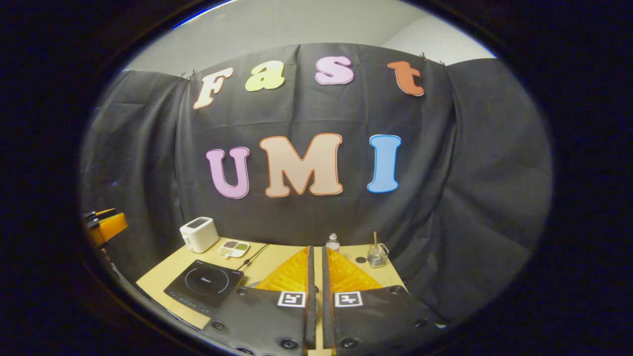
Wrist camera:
<question>Give the depth of the surface at (x=341, y=148) relative to the camera. Use cm. Format: JSON</question>
<answer>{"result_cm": 71.5}</answer>
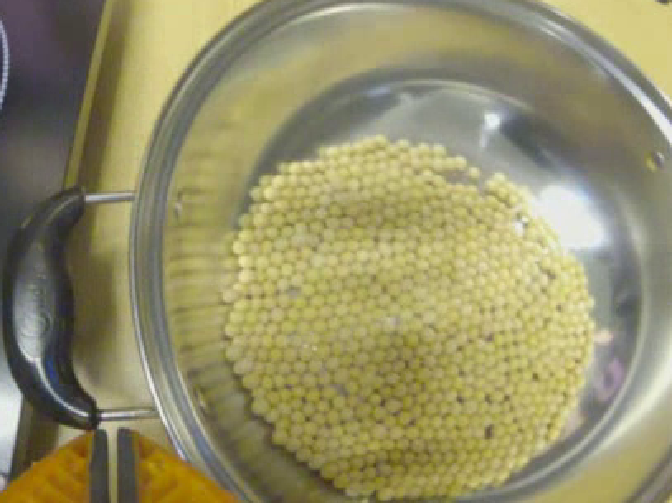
<question>Give the depth of the surface at (x=172, y=437) relative to the camera. Use cm. Format: JSON</question>
<answer>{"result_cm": 13.3}</answer>
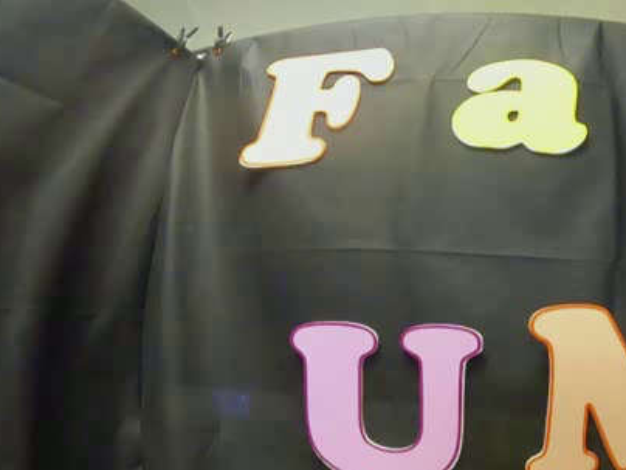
<question>Give the depth of the surface at (x=251, y=340) relative to the camera. Use cm. Format: JSON</question>
<answer>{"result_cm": 79.7}</answer>
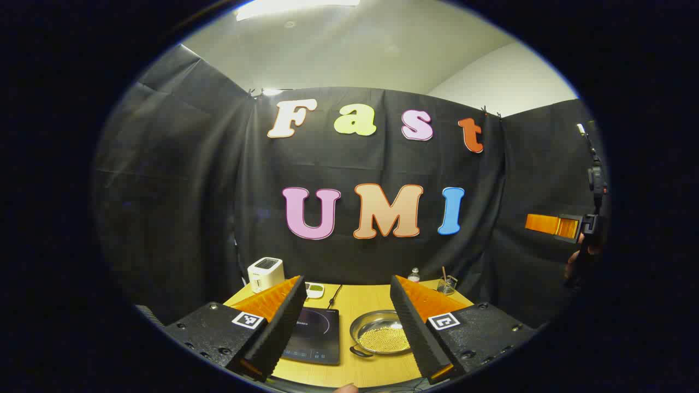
<question>Give the depth of the white toaster at (x=266, y=273) relative to the camera. Use cm. Format: JSON</question>
<answer>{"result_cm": 62.0}</answer>
